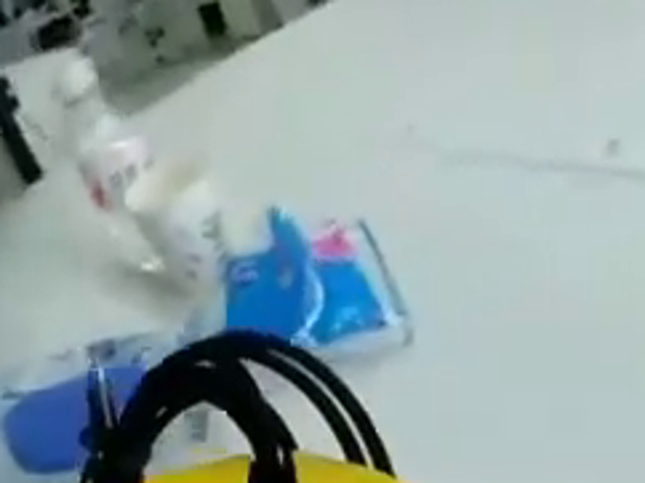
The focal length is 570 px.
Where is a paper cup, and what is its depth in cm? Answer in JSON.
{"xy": [169, 204], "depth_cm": 37.5}
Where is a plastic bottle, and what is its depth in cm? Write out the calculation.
Pixel: (110, 153)
Edges: (80, 175), (149, 148)
Apparent size = √((149 - 80)² + (175 - 148)²) = 74 px
Physical size ≈ 5.9 cm
Distance = focal length × physical size / apparent size = 570 × 5.9 / 74 = 45.4 cm
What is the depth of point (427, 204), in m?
0.41
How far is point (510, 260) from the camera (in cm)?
32.8
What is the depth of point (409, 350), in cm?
29.9
